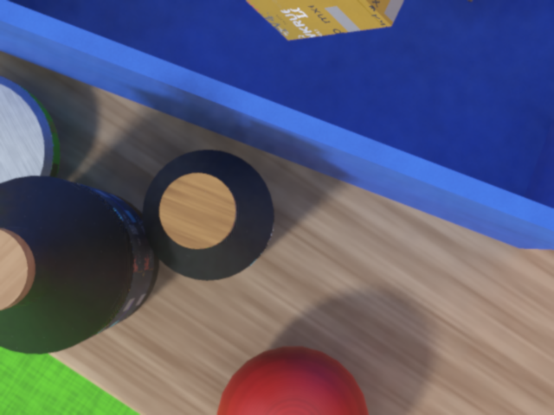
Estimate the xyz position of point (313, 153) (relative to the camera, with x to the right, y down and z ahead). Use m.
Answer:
(0.017, -0.025, 0.699)

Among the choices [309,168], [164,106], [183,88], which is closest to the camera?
[183,88]

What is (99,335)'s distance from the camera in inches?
32.82

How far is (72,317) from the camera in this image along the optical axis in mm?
625

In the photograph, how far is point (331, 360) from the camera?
0.79m

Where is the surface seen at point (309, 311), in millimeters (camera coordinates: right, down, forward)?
(18, 57, 834)

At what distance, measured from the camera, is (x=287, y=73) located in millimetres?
834

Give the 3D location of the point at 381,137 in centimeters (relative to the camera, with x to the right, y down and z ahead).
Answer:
(5.7, -3.8, 83.3)

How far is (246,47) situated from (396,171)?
23.7 cm

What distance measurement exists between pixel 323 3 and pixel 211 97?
6.0 centimetres

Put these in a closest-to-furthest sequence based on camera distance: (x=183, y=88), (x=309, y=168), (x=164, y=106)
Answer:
(x=183, y=88), (x=164, y=106), (x=309, y=168)

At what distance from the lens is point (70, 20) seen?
0.83 m

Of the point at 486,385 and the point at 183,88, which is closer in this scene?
the point at 183,88

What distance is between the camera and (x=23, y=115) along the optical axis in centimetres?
80.1

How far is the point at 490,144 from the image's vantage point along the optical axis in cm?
83.3

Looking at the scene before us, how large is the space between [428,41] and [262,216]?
19.9cm

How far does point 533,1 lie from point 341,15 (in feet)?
0.87

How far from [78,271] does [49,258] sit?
0.03 metres

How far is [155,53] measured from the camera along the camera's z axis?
834 millimetres

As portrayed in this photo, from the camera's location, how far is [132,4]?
0.83m

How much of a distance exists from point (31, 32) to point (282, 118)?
0.352 ft

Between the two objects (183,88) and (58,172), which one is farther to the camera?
(58,172)
